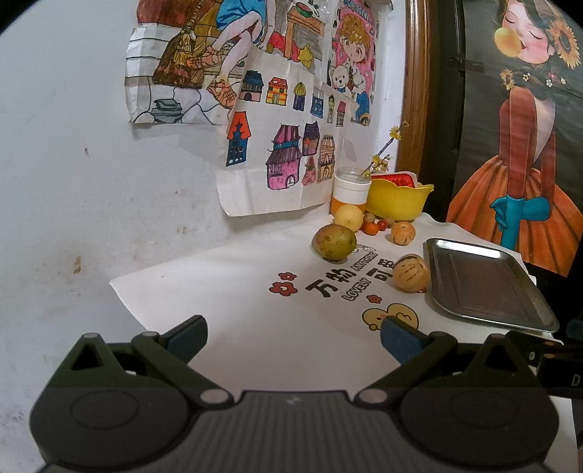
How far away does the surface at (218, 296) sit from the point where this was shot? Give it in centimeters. around 27.1cm
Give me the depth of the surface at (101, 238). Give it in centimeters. around 24.6cm
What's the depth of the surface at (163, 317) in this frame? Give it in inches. around 8.8in
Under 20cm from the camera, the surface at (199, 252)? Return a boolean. false
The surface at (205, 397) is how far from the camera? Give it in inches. around 2.2in
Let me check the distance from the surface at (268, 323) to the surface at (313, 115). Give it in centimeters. around 38.0cm
